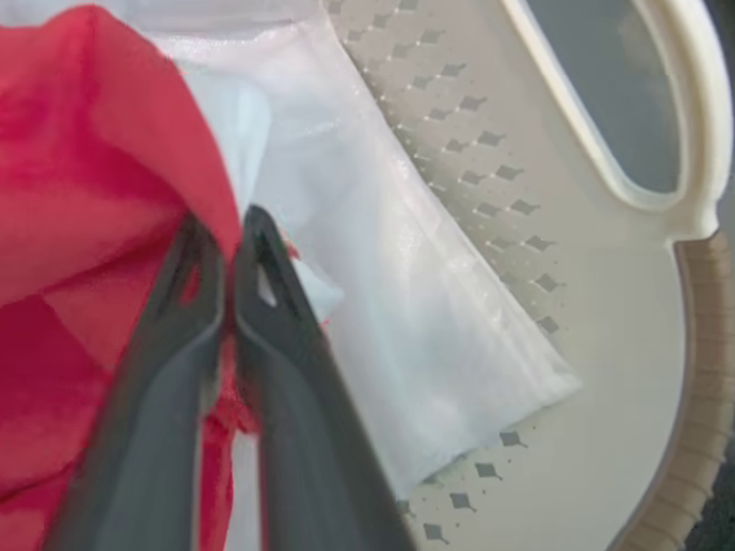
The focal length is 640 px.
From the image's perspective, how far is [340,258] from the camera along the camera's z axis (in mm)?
222

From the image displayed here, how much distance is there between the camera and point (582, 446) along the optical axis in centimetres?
20.6

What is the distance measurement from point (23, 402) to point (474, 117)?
0.161m

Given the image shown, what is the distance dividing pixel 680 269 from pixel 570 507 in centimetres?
7.0

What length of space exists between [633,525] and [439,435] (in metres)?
0.058

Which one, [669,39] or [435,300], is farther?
[435,300]

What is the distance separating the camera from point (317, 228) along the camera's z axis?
22.2 centimetres

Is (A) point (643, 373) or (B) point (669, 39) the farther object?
(A) point (643, 373)

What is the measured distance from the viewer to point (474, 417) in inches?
8.76

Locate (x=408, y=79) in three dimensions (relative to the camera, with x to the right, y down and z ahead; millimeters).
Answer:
(14, -66, 217)

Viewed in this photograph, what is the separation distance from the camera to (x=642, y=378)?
0.202 m

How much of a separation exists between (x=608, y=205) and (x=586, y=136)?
21 mm

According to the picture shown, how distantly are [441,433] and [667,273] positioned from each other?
0.082 m

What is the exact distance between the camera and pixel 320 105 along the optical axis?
223 mm

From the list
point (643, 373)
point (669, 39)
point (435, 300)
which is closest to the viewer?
point (669, 39)

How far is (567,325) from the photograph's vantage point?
0.220m

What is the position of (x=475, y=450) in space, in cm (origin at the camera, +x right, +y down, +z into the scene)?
(3.3, 5.5, 22.5)

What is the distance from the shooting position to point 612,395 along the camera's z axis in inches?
8.17

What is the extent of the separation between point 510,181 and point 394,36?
60 millimetres

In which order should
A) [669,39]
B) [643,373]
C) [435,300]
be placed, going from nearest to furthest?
[669,39], [643,373], [435,300]

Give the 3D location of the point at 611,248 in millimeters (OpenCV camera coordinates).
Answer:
(68, -9, 202)

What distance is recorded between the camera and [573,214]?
20.6 cm
